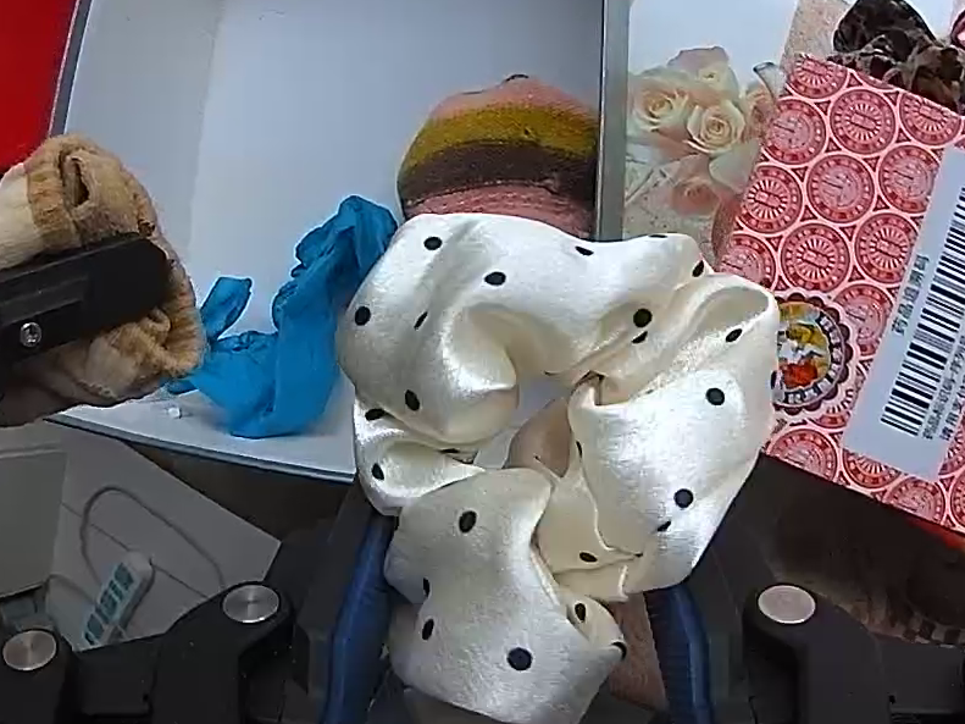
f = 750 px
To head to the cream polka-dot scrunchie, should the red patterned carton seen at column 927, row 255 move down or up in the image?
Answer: down
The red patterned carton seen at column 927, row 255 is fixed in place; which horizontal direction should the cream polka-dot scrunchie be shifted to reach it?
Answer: right
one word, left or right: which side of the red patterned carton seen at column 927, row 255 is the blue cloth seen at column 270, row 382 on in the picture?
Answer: left
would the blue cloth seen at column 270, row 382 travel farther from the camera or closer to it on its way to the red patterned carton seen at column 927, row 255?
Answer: closer
